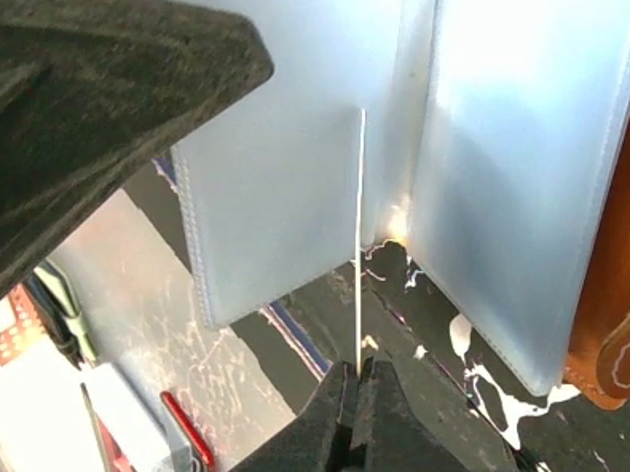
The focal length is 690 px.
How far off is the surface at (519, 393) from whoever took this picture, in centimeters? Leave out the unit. 19
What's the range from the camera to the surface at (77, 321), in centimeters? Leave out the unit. 71
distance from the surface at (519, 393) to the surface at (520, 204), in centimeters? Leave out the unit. 7
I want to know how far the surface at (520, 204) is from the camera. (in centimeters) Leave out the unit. 14
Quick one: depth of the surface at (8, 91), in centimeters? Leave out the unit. 10
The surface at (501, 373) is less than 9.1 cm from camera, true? no
